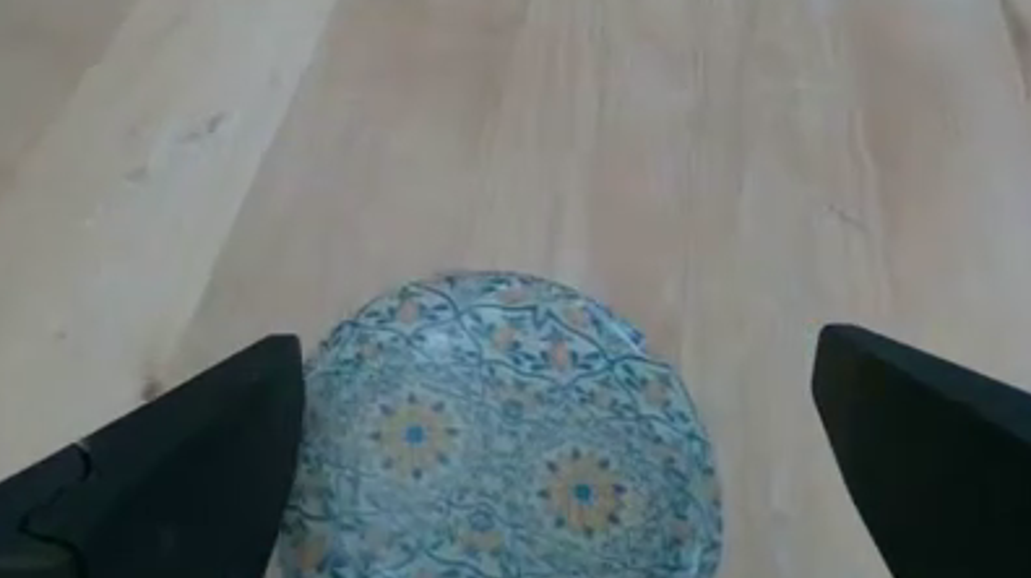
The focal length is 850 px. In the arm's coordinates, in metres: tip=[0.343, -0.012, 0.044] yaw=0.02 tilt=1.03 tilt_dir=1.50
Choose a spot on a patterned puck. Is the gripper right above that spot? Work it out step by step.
Patterned puck: at (501, 472)
Where the gripper would land: (537, 393)
Offset right in the image ≈ -0.005 m
Offset up in the image ≈ -0.011 m
Image right, in the arm's axes = (cos(yaw), sin(yaw)) = (cos(0.02), sin(0.02)) = (1.000, 0.020)
Image up, in the arm's axes = (-sin(yaw), cos(yaw)) = (-0.020, 1.000)
Move = offset right * image right + offset up * image up = -0.005 * (1.000, 0.020) + (-0.011) * (-0.020, 1.000) = (-0.005, -0.011) m
New position = tip + move = (0.343, -0.012) + (-0.005, -0.011) = (0.338, -0.023) m
Distance to move = sqrt((-0.005)^2 + (-0.011)^2) = 0.012 m
Lined up (within 0.02 m)? 0.012 < 0.02, so yes
